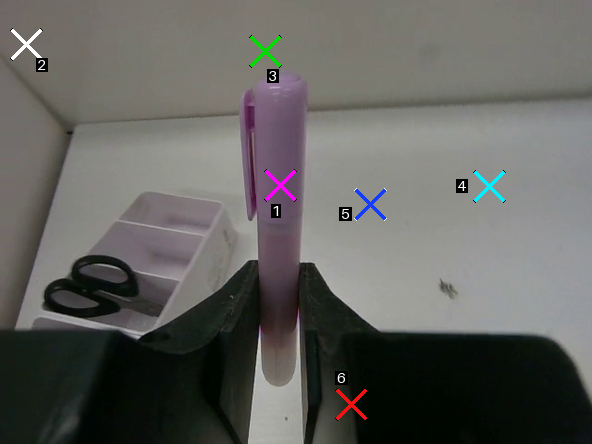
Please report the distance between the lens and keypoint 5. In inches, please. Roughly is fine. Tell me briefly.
About 17 inches.
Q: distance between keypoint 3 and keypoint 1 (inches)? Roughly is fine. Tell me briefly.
Straight line: 15 inches.
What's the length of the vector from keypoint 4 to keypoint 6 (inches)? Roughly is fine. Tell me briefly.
19 inches
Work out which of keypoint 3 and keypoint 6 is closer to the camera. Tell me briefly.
Keypoint 6.
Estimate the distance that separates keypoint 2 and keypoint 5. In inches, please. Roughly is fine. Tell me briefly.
I get 17 inches.
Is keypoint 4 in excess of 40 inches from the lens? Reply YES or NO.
NO.
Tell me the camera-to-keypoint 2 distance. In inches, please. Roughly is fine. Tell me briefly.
16 inches.
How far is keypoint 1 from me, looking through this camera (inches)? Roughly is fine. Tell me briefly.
About 4 inches.
